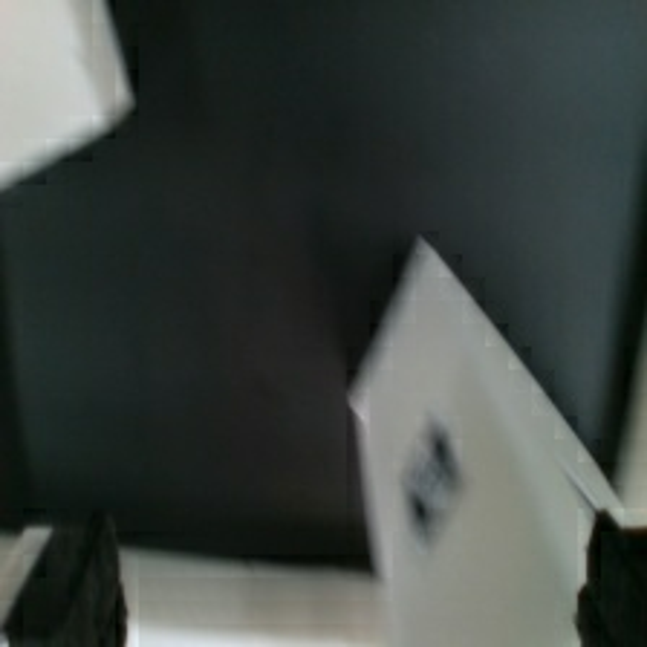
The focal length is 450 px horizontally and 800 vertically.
The image puts pixel column 200, row 73 at a depth of 20cm.
The image puts pixel column 140, row 593 at a depth of 25cm.
The image puts pixel column 402, row 194 at a depth of 21cm.
The image puts pixel column 593, row 229 at a depth of 22cm.
